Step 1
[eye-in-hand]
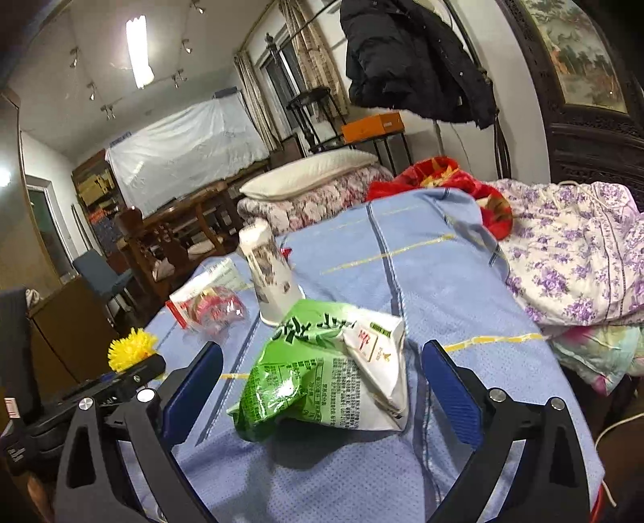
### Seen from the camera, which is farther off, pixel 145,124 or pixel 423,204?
pixel 145,124

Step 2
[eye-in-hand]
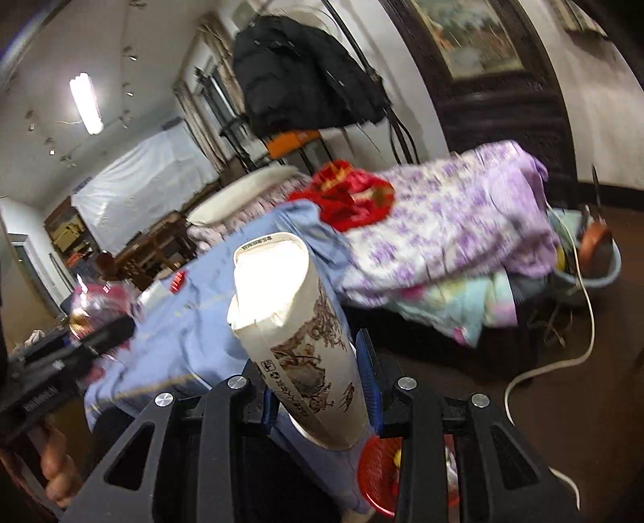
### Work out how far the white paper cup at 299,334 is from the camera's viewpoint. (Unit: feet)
0.2

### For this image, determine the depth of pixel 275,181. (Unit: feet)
4.6

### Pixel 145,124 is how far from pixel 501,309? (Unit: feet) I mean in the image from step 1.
12.0

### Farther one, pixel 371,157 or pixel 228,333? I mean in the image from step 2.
pixel 371,157

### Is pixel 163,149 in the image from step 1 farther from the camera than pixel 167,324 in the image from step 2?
yep

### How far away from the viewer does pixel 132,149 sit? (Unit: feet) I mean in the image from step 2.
7.5

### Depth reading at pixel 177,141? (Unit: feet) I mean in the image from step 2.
8.8

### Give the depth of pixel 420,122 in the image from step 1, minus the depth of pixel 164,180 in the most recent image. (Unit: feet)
-4.7

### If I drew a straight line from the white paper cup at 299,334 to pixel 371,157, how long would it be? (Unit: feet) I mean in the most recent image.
5.1

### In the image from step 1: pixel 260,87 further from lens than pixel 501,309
yep

